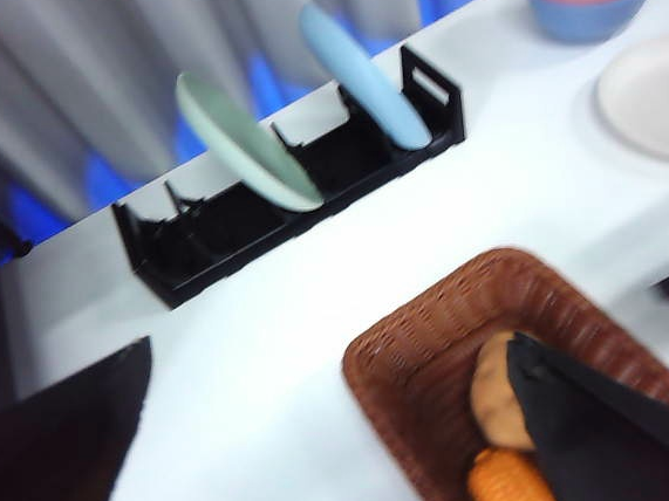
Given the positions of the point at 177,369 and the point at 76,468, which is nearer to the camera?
the point at 76,468

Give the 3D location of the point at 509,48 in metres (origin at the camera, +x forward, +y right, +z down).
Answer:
(0.731, 0.239, -0.277)

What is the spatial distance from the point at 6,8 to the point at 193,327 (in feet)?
1.25

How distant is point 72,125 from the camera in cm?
66.1

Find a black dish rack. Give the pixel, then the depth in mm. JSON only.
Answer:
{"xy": [286, 215], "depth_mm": 606}

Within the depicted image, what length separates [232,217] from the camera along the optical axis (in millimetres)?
645

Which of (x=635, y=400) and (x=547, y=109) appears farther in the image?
(x=547, y=109)

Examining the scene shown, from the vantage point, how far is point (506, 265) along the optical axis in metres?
0.47

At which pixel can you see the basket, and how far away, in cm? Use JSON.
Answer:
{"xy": [404, 361], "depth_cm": 47.7}

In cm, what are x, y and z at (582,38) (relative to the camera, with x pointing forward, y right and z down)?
(67.5, 31.4, -26.9)

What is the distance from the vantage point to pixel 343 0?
0.73 meters

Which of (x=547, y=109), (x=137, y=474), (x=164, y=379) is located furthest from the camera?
(x=547, y=109)

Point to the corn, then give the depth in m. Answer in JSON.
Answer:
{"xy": [516, 489], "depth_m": 0.363}

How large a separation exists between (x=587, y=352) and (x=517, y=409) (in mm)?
91

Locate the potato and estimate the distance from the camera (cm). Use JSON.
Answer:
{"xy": [496, 391], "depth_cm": 39.8}

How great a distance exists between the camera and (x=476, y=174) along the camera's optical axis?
2.019 ft

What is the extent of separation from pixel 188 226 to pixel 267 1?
0.984 ft

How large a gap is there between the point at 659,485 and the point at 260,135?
56.5 centimetres

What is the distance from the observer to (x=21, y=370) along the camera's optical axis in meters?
0.61

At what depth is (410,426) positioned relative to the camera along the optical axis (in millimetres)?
443

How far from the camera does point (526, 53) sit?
2.354 feet
